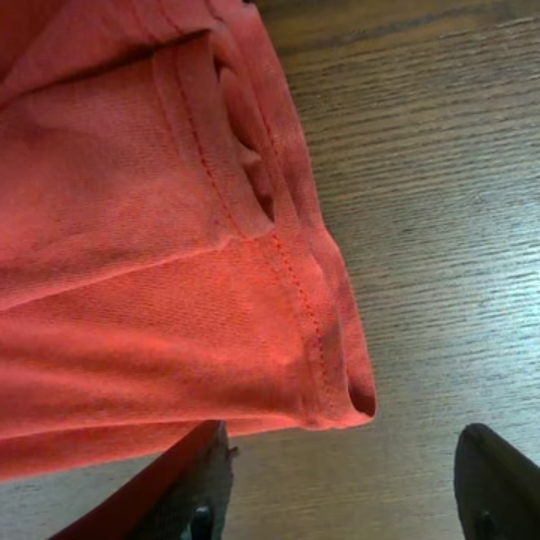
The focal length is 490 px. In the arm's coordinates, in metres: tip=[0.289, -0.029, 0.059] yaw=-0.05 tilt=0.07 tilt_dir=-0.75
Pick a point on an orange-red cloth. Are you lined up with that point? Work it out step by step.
Orange-red cloth: at (111, 305)
Where the gripper would land: (331, 289)
Offset right in the image ≈ -0.071 m
Offset up in the image ≈ -0.008 m
Image right, in the arm's axes = (cos(yaw), sin(yaw)) = (cos(-0.05), sin(-0.05)) = (0.999, -0.050)
Image up, in the arm's axes = (-sin(yaw), cos(yaw)) = (0.050, 0.999)
Move = offset right * image right + offset up * image up = -0.071 * (0.999, -0.050) + (-0.008) * (0.050, 0.999) = (-0.071, -0.004) m
Goal = tip + move = (0.289, -0.029) + (-0.071, -0.004) = (0.218, -0.033) m
Length of the move = sqrt((-0.071)^2 + (-0.004)^2) = 0.071 m
Lined up (within 0.02 m)? 0.071 >= 0.02, so no
